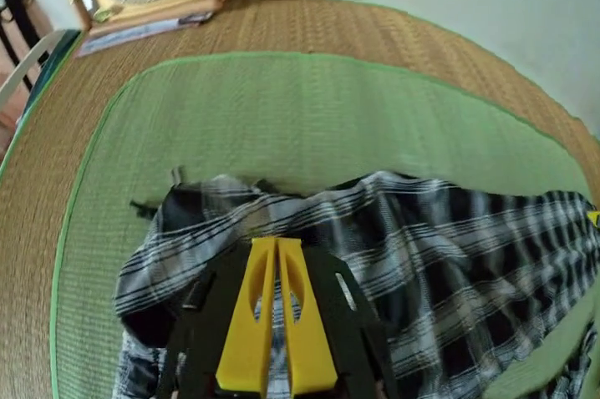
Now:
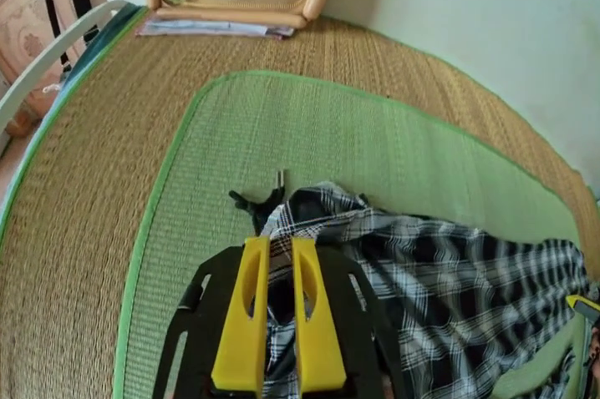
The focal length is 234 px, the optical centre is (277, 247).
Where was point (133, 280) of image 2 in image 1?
[57, 276]
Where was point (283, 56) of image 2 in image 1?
[197, 40]
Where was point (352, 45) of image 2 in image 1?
[275, 12]
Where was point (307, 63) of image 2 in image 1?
[219, 41]
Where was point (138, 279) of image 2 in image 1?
[60, 274]
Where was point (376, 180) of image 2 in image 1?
[281, 140]
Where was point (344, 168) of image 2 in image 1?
[242, 134]
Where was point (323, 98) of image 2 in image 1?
[229, 70]
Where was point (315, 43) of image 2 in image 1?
[233, 20]
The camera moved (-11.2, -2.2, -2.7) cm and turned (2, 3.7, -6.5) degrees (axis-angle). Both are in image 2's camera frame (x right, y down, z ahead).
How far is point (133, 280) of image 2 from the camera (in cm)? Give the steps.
Same point in image 1: (57, 276)
Lens distortion: too large to triangulate
Depth: about 19.1 cm
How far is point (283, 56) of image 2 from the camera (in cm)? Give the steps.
Same point in image 1: (197, 40)
Lens distortion: too large to triangulate
Depth: about 29.2 cm
